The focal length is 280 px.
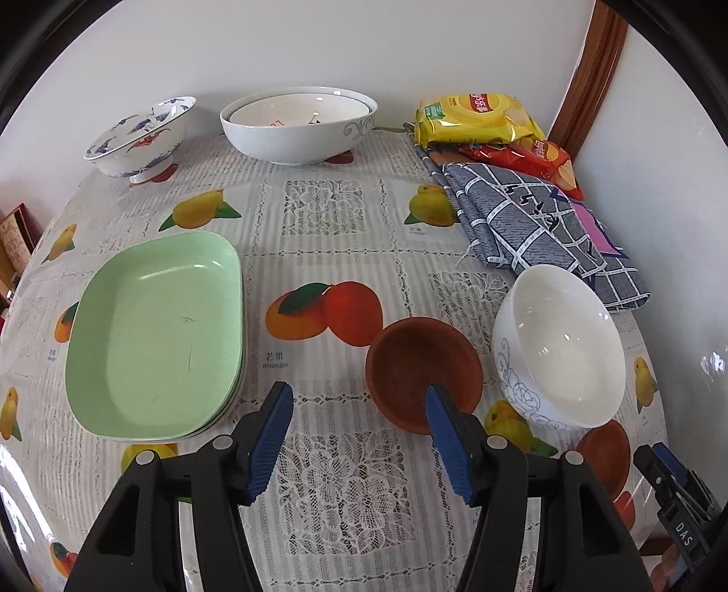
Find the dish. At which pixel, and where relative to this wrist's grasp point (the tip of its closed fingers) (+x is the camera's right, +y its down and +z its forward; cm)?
(423, 369), offset (4.0, -0.2, 3.9)

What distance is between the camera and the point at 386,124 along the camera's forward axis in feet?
1.31

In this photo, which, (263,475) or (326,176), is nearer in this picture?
(263,475)

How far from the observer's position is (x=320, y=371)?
177mm

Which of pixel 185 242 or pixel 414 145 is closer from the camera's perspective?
pixel 185 242

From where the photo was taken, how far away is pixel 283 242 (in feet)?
0.75

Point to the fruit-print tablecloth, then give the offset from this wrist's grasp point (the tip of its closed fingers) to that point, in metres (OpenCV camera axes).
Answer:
(346, 483), offset (-0.007, 0.062, 0.013)

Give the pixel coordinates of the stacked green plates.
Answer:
(155, 337)

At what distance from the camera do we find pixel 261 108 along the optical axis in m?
0.30

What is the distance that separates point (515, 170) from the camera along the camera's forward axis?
0.32 meters

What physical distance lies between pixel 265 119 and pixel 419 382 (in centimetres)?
39.2

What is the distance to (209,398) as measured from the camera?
5.66 inches

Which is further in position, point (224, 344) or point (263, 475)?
point (224, 344)

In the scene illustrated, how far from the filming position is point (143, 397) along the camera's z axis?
0.14 metres

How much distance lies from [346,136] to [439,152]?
0.513 ft

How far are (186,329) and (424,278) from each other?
18.4 centimetres

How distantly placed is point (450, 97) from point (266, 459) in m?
0.46

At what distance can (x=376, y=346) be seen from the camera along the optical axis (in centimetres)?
15.9

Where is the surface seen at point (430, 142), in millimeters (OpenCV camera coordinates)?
(99, -243, 326)

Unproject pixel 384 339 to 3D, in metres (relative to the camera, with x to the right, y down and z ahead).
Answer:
(0.014, 0.013, 0.162)
